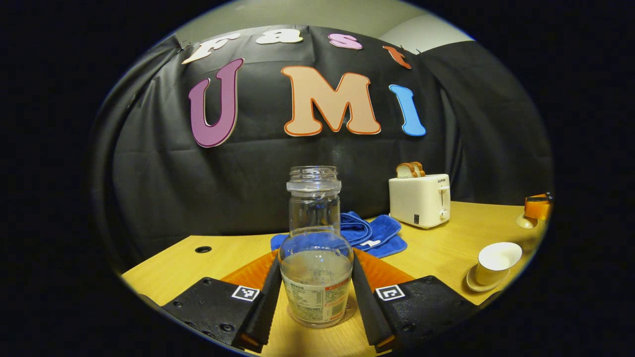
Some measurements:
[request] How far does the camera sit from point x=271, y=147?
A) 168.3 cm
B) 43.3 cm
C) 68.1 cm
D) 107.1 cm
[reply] B)
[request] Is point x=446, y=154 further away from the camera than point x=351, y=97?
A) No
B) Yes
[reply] B)
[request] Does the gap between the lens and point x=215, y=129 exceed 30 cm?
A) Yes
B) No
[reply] A)
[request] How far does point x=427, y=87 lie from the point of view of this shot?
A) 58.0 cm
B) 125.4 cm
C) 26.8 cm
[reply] A)
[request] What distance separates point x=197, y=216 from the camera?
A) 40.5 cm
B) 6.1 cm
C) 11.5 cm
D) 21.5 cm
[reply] A)
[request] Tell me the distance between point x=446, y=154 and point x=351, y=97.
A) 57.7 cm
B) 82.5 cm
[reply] A)
